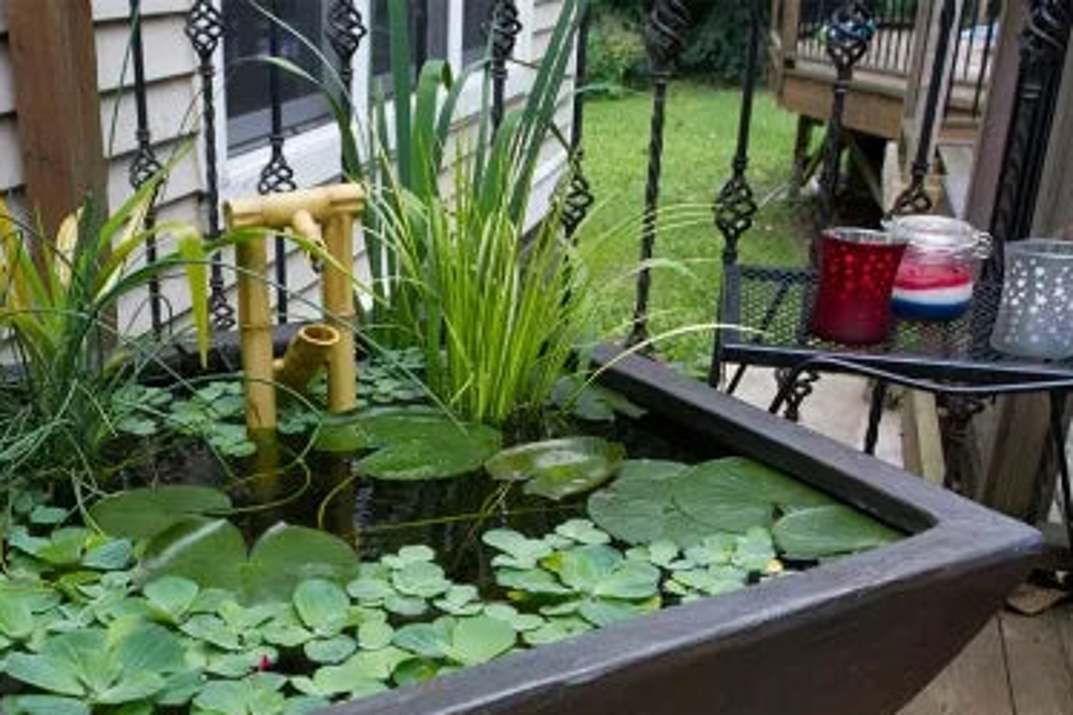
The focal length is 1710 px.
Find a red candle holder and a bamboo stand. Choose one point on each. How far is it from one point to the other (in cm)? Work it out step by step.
Red candle holder: at (856, 285), depth: about 171.8 cm
Bamboo stand: at (337, 297), depth: about 168.1 cm
Difference in the image plane: about 52.3 cm
Depth difference = 171.8 - 168.1 = 3.7 cm
Straight-line distance = sqrt(difference in the image plane^2 + depth difference^2) = sqrt(52.3^2 + 3.7^2) = 52.4 cm
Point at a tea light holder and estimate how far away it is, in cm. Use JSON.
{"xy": [1042, 297], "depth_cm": 168.0}
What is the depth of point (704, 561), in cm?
146.0
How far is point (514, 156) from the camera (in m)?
1.759
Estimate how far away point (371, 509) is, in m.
1.623
